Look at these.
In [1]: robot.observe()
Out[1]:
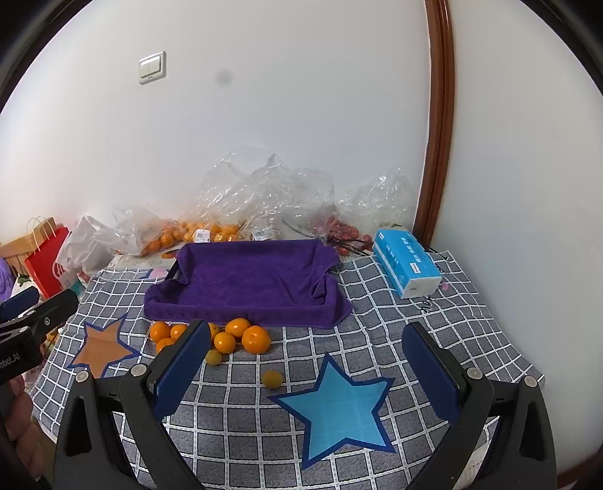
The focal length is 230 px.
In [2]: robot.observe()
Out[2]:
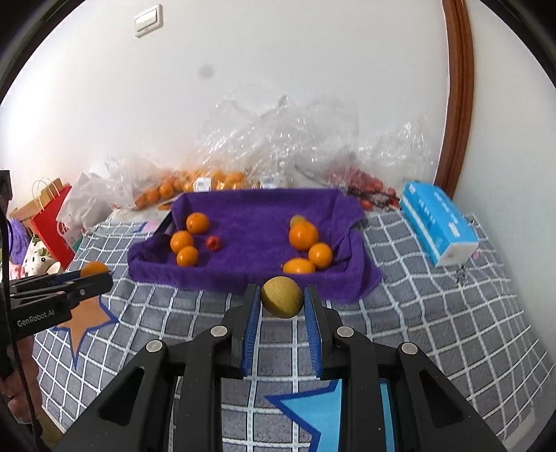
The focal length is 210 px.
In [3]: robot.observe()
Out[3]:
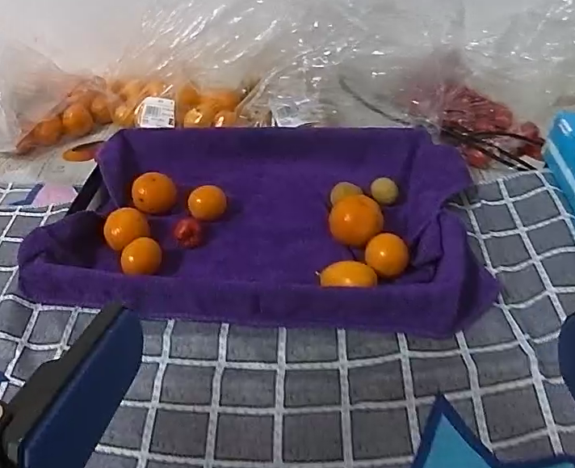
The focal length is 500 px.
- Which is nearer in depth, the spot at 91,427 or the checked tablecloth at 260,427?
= spot at 91,427
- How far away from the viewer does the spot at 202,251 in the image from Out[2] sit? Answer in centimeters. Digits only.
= 33.0
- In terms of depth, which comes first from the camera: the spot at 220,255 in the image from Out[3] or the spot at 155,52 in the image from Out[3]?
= spot at 220,255 in the image from Out[3]
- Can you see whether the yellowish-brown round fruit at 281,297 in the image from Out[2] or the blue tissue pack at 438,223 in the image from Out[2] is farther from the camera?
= blue tissue pack
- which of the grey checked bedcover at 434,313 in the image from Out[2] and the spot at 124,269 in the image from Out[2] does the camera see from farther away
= spot at 124,269 in the image from Out[2]
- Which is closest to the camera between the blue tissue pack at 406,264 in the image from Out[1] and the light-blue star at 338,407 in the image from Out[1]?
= light-blue star
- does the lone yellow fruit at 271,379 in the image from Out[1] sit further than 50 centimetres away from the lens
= no
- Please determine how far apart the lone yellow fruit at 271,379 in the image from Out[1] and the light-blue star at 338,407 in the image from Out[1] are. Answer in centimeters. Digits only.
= 9.7
